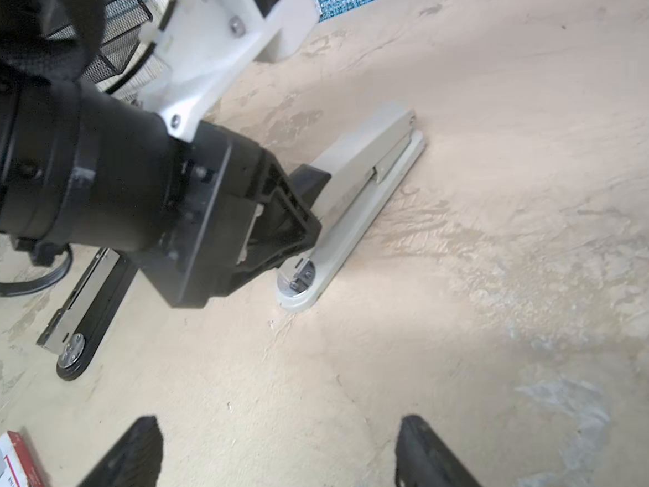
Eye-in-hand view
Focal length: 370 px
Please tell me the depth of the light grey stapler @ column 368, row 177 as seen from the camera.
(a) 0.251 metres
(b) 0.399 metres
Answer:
a
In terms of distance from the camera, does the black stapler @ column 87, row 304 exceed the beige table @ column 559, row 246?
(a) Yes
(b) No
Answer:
a
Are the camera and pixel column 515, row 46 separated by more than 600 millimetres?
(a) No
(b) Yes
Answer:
a
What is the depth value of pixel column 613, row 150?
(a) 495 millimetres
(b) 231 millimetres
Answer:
b
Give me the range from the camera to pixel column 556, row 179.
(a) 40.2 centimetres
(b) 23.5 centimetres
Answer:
b
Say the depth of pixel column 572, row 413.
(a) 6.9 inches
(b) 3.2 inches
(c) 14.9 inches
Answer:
a
